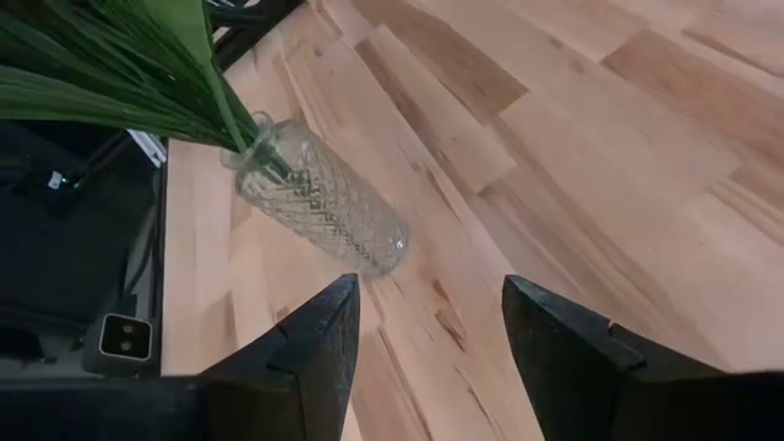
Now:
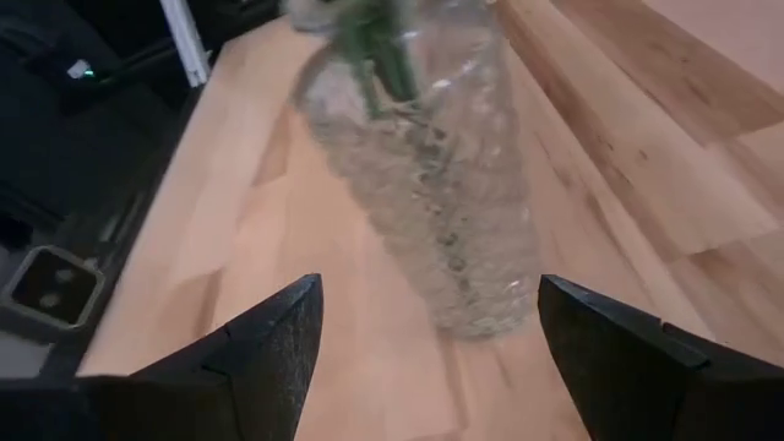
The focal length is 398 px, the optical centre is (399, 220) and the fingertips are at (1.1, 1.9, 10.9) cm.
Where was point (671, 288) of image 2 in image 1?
[471, 215]
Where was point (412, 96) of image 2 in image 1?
[289, 171]
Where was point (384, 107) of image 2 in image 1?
[282, 184]
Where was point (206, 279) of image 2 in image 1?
[223, 301]
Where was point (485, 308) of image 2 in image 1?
[375, 256]
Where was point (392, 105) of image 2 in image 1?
[283, 180]
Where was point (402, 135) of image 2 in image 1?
[294, 192]
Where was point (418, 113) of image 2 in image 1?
[296, 179]
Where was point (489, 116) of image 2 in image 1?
[330, 170]
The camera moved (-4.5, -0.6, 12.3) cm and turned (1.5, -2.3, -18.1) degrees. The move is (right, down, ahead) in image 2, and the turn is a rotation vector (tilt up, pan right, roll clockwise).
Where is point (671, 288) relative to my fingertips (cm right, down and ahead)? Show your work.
Same point in image 1: (471, 215)
Lens distortion: small
Corrected for the turn = (471, 215) rotated by (-1.5, 2.3, 18.1) degrees = (484, 251)
Disparity in x = 484 - 671 = -187 px
Pixels from centre = 484 - 399 = 85 px
Depth = (focal length · move right - pixels from centre · move ahead) / disparity = (398 · (-4.5) - 85 · 12.3) / (-187) = (-1791 - 1045.5) / (-187) = -2836.5 / (-187) = 15.2 cm
Right of the camera ≈ 10.6 cm
Down from the camera ≈ 2.6 cm
Offset = (right, down, depth) - fingertips = (10.6, 2.6, 15.2) - (1.1, 1.9, 10.9) = (9.5, 0.7, 4.3) cm
Would closing now pinch that exact spot? no
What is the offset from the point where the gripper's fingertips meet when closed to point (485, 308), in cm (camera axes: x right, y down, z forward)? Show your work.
Same point in image 1: (375, 256)
Lens distortion: small
Corrected for the turn = (375, 256) rotated by (-1.5, 2.3, 18.1) degrees = (379, 260)
Disparity in x = 379 - 485 = -106 px
Pixels from centre = 379 - 399 = -20 px
Depth = (focal length · move right - pixels from centre · move ahead) / disparity = (398 · (-4.5) - (-20) · 12.3) / (-106) = (-1791 - (-246)) / (-106) = -1545 / (-106) = 14.6 cm
Right of the camera = (x - centre x) · depth / focal length = (485 - 399) · 14.6 / 398 = 3.2 cm
Down from the camera = (y - centre y) · depth / focal length = (308 - 220) · 14.6 / 398 = 3.2 cm
Offset = (right, down, depth) - fingertips = (3.2, 3.2, 14.6) - (1.1, 1.9, 10.9) = (2.1, 1.3, 3.7) cm
Would closing now pinch that exact spot? no
